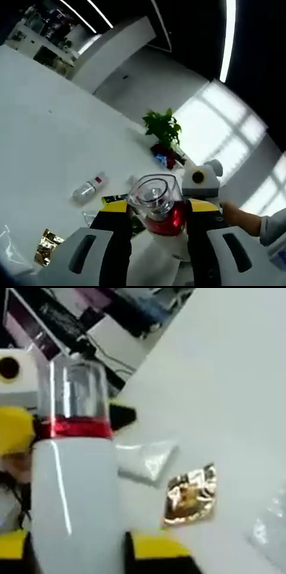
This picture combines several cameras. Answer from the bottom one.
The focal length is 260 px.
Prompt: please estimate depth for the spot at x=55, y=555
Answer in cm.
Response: 8.5

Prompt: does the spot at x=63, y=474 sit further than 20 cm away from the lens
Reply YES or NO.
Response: NO

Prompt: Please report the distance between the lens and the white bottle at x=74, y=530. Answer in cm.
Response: 9.0

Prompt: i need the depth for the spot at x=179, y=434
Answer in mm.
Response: 347

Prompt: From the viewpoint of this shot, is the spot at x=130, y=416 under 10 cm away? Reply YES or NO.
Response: NO

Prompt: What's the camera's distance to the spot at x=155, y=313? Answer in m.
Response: 3.362

